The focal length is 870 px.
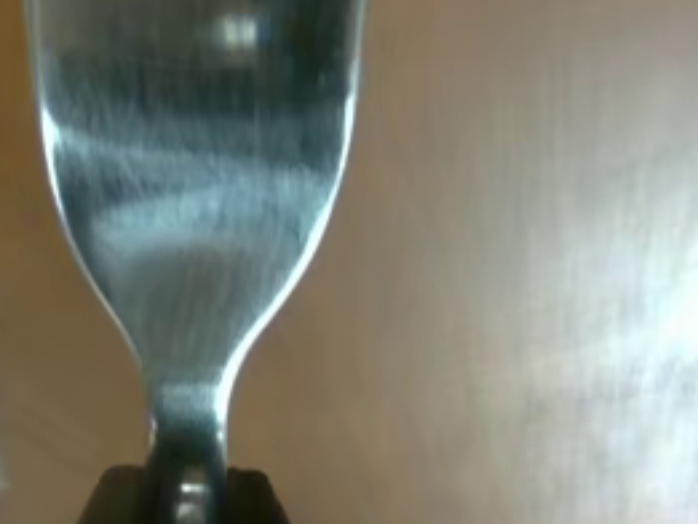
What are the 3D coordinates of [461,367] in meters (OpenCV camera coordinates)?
(0.022, 0.022, 0.192)

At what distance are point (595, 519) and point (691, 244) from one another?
0.065 metres

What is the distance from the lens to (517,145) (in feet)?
0.587

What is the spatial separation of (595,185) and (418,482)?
0.073 metres

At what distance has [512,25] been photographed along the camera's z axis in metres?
0.171

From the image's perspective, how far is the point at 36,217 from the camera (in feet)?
0.540

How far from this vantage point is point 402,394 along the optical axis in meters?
0.192

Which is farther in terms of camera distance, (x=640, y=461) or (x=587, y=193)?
(x=640, y=461)

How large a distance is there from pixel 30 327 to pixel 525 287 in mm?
102

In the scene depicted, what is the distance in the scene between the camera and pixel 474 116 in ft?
0.575

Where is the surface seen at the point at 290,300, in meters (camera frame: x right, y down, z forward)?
(-0.013, 0.008, 0.180)

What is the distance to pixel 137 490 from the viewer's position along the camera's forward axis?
84 millimetres

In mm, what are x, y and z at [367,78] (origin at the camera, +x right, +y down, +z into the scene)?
(3, -35, 169)

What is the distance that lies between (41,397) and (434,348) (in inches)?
3.26

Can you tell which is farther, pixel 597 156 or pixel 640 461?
pixel 640 461

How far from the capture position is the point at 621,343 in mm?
197

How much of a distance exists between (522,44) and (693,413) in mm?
90

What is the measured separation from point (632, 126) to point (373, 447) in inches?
3.32

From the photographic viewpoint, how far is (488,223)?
183mm

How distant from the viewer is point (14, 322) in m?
0.170

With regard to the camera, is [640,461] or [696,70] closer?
[696,70]
